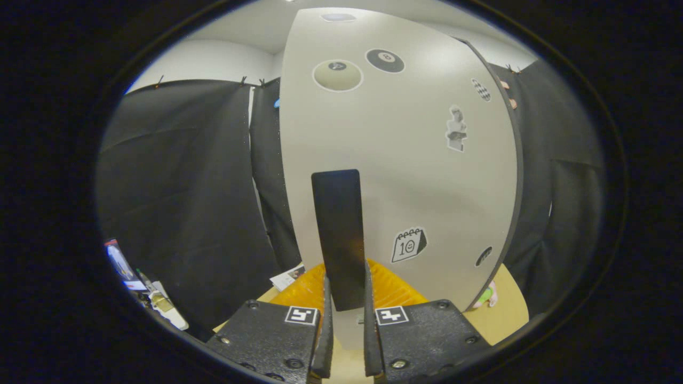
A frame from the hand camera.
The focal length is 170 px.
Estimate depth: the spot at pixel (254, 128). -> 80.4 centimetres
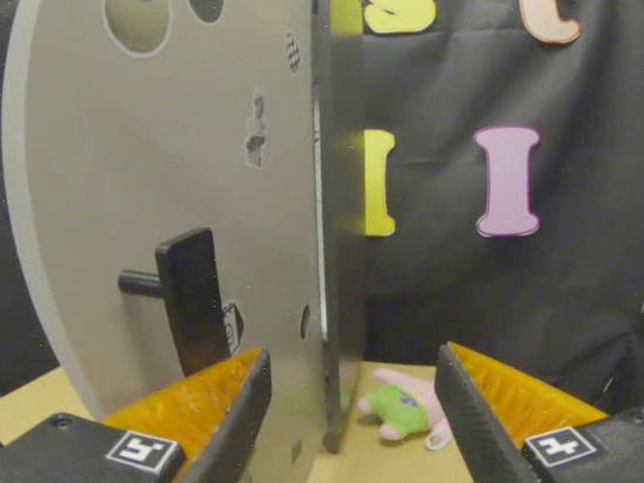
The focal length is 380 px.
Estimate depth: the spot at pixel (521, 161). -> 81.1 centimetres
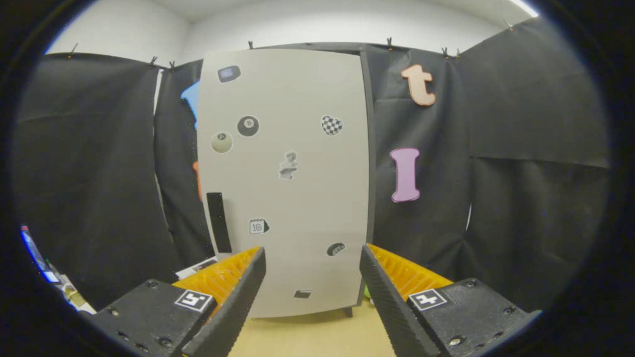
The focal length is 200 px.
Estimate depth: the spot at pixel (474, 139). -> 81.0 centimetres
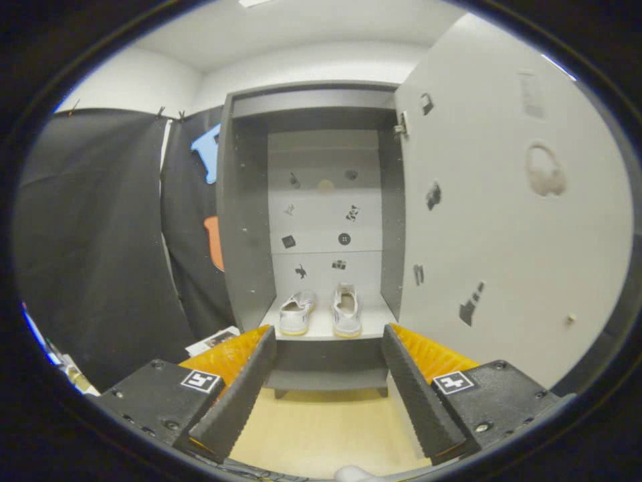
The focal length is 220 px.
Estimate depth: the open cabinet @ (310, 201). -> 64.5 centimetres
